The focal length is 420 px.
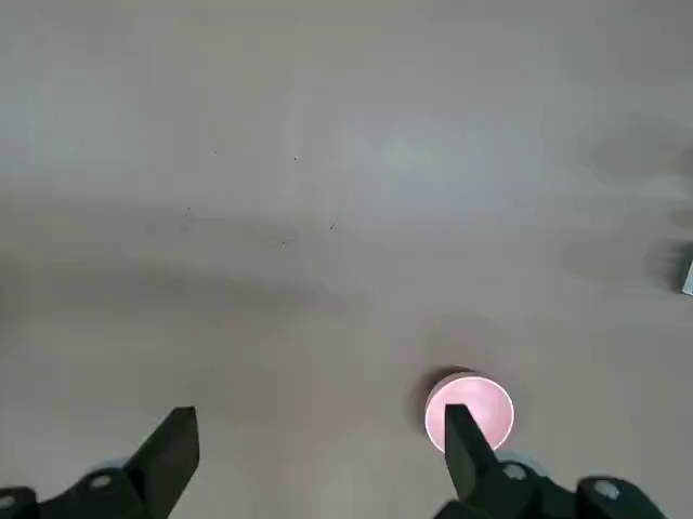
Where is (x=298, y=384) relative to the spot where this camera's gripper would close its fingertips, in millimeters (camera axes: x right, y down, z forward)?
(-63, 123, 447)

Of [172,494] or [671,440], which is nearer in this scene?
[172,494]

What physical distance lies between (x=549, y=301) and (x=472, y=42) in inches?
14.37

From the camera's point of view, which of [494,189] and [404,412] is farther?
[404,412]

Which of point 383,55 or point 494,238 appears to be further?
point 494,238

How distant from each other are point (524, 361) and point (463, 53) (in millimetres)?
433

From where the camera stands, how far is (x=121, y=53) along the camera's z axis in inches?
20.58

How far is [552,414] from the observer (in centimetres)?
62.3

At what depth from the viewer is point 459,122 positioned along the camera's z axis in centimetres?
54.9

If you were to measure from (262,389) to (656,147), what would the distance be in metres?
0.638

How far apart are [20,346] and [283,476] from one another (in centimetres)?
41.7

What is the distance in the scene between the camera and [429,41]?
53.1 centimetres

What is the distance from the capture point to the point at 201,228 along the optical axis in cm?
56.2

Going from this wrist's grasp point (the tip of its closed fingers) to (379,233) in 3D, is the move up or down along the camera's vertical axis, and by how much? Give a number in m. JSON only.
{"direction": "up", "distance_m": 0.093}

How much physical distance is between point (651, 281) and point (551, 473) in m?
0.324

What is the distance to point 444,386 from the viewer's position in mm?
577

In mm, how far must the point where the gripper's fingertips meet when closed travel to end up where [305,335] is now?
441

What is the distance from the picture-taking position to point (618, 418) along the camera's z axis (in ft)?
2.057

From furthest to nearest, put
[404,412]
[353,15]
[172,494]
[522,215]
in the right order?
[404,412] > [522,215] > [353,15] > [172,494]

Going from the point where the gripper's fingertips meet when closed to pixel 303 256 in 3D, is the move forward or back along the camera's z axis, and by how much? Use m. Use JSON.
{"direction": "forward", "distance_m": 0.417}

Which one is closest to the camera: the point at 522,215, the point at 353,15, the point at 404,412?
the point at 353,15

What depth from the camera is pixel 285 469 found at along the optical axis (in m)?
0.624

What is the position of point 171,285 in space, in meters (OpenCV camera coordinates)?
(-0.242, 0.034, 0.573)

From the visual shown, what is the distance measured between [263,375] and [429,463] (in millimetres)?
283

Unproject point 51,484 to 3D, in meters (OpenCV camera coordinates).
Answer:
(-0.439, 0.332, 0.617)

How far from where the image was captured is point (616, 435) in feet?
2.071

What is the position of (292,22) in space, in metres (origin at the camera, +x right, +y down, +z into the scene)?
(-0.069, -0.301, 0.523)
